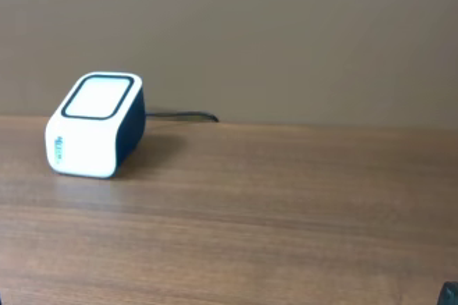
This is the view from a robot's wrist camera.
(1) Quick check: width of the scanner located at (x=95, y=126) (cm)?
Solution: Roughly 11.4 cm.
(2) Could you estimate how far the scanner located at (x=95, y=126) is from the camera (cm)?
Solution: Roughly 50.0 cm.
